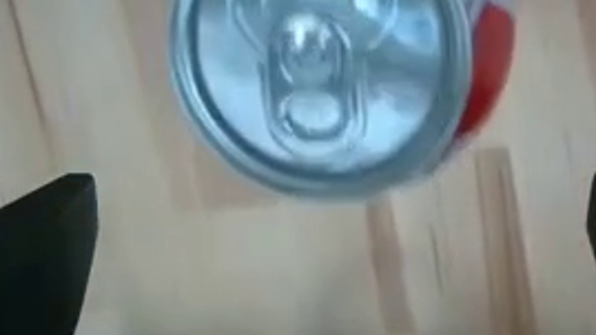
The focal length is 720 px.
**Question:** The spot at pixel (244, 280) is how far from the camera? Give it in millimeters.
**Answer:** 294

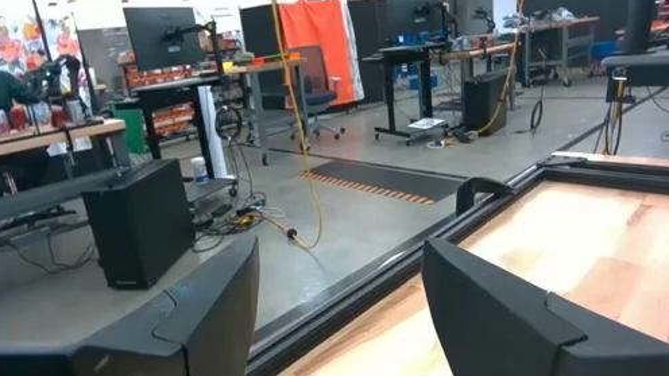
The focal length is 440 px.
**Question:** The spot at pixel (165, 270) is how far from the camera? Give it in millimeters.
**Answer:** 2416

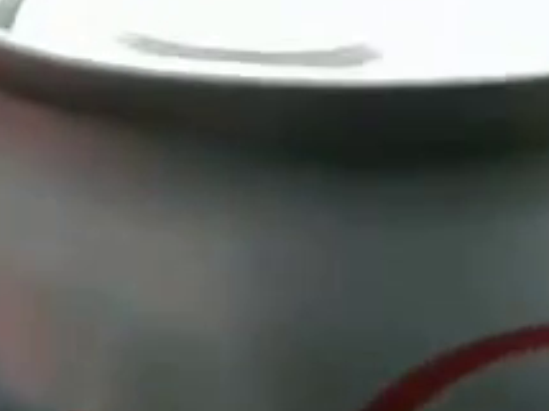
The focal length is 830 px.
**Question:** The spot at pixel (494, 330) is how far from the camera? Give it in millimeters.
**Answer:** 46

